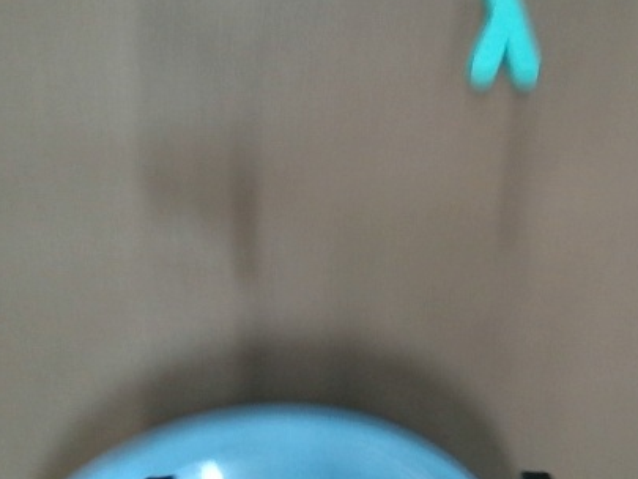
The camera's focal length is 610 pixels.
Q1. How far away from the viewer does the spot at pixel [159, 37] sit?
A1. Approximately 0.198m.

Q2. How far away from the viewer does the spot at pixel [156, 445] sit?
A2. Approximately 0.206m.

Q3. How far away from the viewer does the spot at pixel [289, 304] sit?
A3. Approximately 0.220m.

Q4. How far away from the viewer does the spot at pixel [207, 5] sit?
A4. Approximately 0.196m.

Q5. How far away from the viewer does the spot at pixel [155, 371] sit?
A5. Approximately 0.223m.

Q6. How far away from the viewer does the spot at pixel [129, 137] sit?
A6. Approximately 0.204m.

